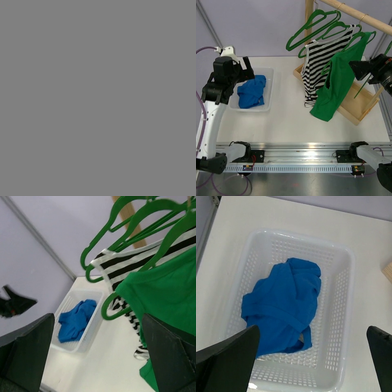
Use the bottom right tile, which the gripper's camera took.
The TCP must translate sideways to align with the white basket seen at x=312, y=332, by 0.011 m left.
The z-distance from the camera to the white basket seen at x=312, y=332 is 0.492 m.
